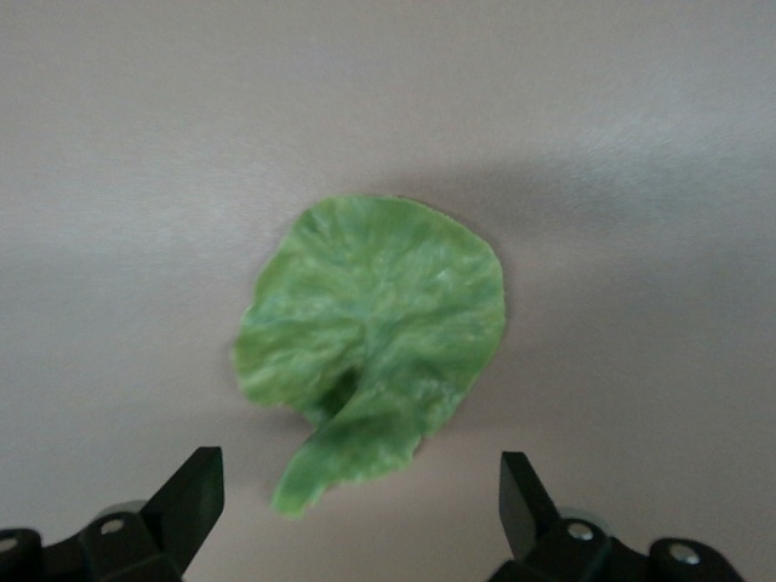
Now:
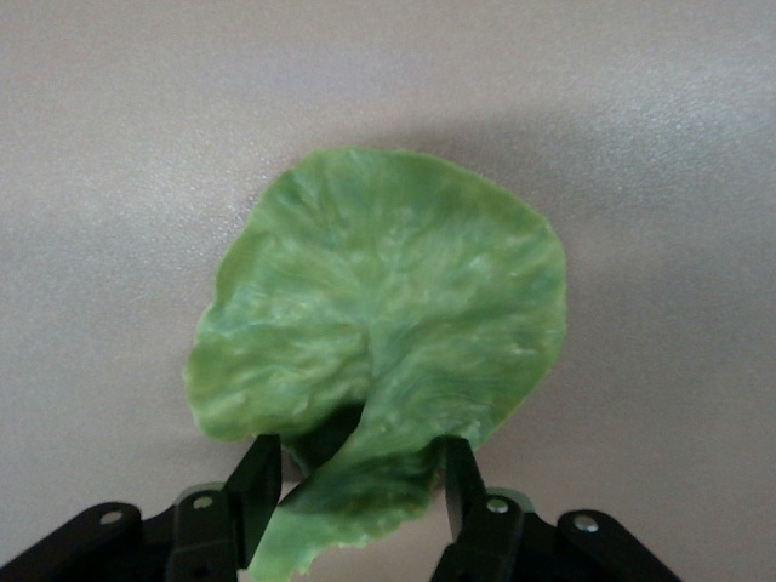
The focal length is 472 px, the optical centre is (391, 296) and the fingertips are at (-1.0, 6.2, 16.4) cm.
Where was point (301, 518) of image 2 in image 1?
[313, 460]
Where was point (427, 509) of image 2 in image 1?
[408, 461]
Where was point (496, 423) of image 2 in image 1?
[459, 393]
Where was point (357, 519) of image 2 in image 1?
[355, 462]
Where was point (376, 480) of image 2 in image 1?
[369, 433]
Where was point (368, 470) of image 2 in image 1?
[363, 425]
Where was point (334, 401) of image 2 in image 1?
[339, 376]
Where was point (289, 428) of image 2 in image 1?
[304, 397]
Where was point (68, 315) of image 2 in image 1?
[144, 312]
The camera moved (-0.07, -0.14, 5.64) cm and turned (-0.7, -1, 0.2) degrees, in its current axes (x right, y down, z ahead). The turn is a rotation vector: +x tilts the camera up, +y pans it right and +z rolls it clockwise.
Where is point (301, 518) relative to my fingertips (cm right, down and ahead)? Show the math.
In image 1: (313, 460)
Lens distortion: small
Corrected for the turn = (313, 460) rotated by (0.7, 1, -0.2) degrees = (322, 453)
Shift in y = 453 - 518 = -65 px
Pixels from centre = 453 - 296 = 157 px
Depth = (focal length * move down - pixels from centre * move ahead) / shift = (472 * (-0.14) - 157 * 5.64) / (-65) = (-66.08 - 885.48) / (-65) = -951.56 / (-65) = 14.6 cm
Right of the camera = (x - centre x) * depth / focal length = (301 - 391) * 14.6 / 472 = -2.8 cm
Down from the camera = (y - centre y) * depth / focal length = (518 - 296) * 14.6 / 472 = 6.9 cm
From the fingertips = (right, down, depth) - fingertips = (-2.8, 6.9, 14.6) - (-1.0, 6.2, 16.4) = (-1.8, 0.7, -1.8) cm
Between the fingers? yes
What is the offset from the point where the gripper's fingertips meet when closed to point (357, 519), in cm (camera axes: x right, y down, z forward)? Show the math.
In image 1: (355, 462)
Lens distortion: small
Corrected for the turn = (355, 462) rotated by (0.7, 1, -0.2) degrees = (364, 455)
Shift in y = 455 - 519 = -64 px
Pixels from centre = 455 - 296 = 159 px
Depth = (focal length * move down - pixels from centre * move ahead) / shift = (472 * (-0.14) - 159 * 5.64) / (-64) = (-66.08 - 896.76) / (-64) = -962.84 / (-64) = 15.0 cm
Right of the camera = (x - centre x) * depth / focal length = (357 - 391) * 15.0 / 472 = -1.1 cm
Down from the camera = (y - centre y) * depth / focal length = (519 - 296) * 15.0 / 472 = 7.1 cm
From the fingertips = (right, down, depth) - fingertips = (-1.1, 7.1, 15.0) - (-1.0, 6.2, 16.4) = (-0.1, 0.9, -1.4) cm
Between the fingers? yes
